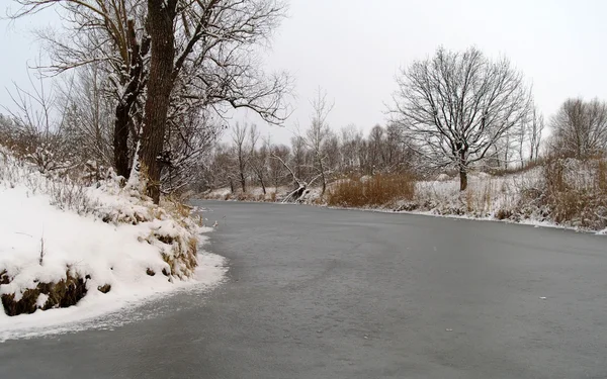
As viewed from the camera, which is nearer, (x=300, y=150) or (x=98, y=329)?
(x=98, y=329)

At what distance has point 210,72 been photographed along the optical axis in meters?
11.6

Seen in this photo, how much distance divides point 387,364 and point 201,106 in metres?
9.59

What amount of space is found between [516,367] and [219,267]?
5.38m

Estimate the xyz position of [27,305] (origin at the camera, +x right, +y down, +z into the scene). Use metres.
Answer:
(-2.88, 1.22, 4.24)

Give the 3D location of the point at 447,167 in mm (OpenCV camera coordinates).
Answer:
(9157, -1414, 25734)

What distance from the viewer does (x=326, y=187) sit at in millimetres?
36500

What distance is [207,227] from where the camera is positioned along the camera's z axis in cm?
1509

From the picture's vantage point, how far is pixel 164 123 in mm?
8492

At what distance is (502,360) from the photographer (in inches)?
134

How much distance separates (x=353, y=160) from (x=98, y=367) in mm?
70414

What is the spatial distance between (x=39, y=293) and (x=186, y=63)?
9.29 meters

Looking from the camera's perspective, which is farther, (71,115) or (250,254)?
(71,115)

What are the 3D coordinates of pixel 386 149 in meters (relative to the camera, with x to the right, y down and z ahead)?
(13.30, -6.45, 64.56)

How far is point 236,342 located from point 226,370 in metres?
0.62

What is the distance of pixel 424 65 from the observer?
2728 centimetres

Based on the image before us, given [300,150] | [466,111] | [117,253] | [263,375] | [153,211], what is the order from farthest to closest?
1. [300,150]
2. [466,111]
3. [153,211]
4. [117,253]
5. [263,375]

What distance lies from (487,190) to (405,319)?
17.7 meters

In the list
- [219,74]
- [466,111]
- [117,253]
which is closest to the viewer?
[117,253]

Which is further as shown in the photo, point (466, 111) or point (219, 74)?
point (466, 111)

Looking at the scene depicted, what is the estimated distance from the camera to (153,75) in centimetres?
824

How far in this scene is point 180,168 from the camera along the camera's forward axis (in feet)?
40.4

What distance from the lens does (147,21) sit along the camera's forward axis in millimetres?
9117
